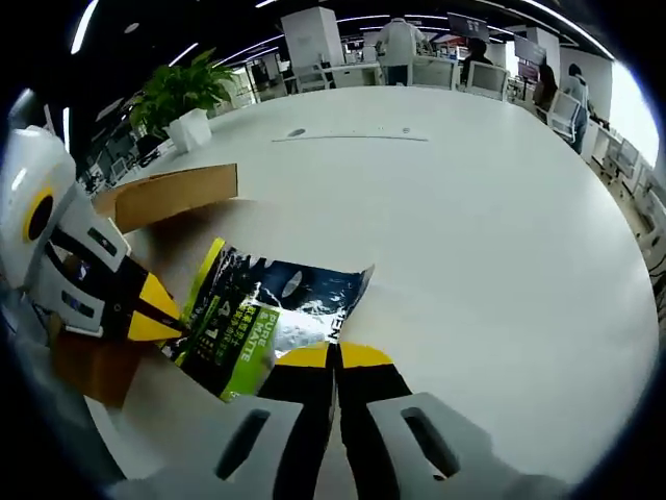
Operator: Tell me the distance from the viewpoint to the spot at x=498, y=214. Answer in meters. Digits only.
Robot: 0.171
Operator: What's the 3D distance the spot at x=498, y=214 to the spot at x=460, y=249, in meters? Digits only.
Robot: 0.073
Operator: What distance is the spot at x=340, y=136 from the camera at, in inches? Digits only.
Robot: 13.3
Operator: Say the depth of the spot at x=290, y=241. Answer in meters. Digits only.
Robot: 0.194
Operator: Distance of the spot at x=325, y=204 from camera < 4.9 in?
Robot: No
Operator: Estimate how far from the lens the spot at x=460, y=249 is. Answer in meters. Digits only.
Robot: 0.156
